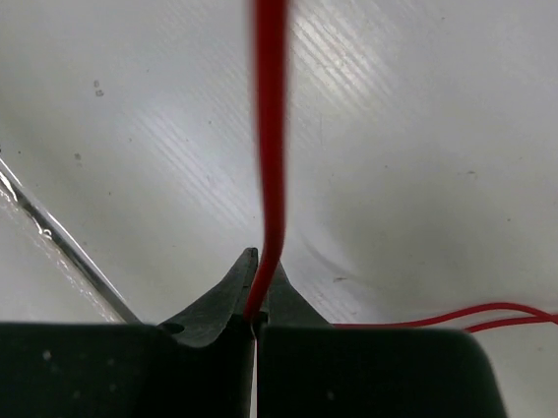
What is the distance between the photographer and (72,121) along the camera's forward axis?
0.214 meters

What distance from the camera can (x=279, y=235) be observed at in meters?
0.199

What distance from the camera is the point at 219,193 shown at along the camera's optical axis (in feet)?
0.665

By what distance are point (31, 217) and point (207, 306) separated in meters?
0.194

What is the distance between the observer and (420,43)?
17.0 centimetres

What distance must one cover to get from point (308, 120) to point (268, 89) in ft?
0.082

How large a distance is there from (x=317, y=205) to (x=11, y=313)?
20.9 centimetres

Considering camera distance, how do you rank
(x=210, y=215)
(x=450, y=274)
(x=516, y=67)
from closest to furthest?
(x=516, y=67) < (x=450, y=274) < (x=210, y=215)

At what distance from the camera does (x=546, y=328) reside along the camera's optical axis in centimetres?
18.1

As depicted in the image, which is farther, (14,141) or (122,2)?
(14,141)

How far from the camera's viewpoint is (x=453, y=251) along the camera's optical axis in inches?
7.21

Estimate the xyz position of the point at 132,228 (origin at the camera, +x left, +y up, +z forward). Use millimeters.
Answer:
(83, -11, 218)

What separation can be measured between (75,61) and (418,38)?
0.176m

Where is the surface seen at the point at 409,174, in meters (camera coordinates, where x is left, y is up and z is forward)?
(-0.061, 0.016, 0.181)

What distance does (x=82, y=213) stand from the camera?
22.3 cm

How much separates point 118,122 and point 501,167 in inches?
7.55

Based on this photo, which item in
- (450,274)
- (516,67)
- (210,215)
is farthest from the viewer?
(210,215)

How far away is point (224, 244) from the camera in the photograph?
0.680 ft

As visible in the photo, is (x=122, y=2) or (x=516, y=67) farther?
(x=122, y=2)

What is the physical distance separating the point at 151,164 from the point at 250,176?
0.056 metres

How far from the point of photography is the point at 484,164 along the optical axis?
0.173 meters

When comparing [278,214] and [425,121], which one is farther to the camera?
[278,214]

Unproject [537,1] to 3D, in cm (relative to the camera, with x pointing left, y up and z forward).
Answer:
(-10.6, 8.5, 15.8)
